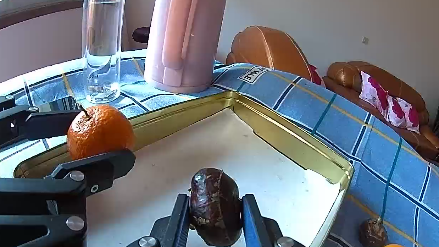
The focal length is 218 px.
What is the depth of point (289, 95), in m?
0.366
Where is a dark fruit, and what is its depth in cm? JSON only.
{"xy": [215, 211], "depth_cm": 10.3}
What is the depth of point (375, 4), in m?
1.708
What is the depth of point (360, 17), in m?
1.867
